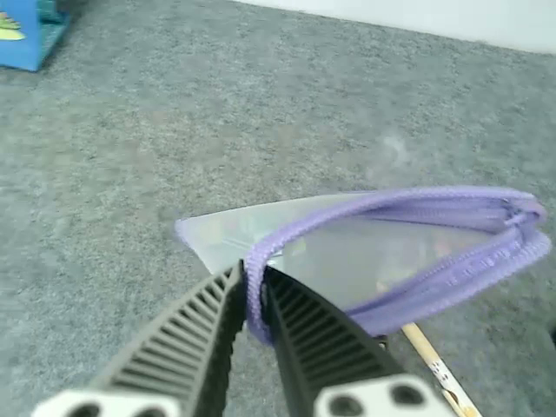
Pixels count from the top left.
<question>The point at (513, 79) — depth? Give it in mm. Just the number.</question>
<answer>446</answer>
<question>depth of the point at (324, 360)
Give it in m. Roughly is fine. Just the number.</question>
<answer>0.09</answer>
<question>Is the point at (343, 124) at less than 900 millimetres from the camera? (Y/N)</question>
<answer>Y</answer>
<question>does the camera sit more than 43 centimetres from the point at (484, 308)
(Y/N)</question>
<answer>N</answer>
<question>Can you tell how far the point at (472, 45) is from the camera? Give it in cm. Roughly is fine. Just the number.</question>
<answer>46</answer>
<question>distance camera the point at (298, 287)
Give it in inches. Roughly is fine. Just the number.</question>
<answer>5</answer>
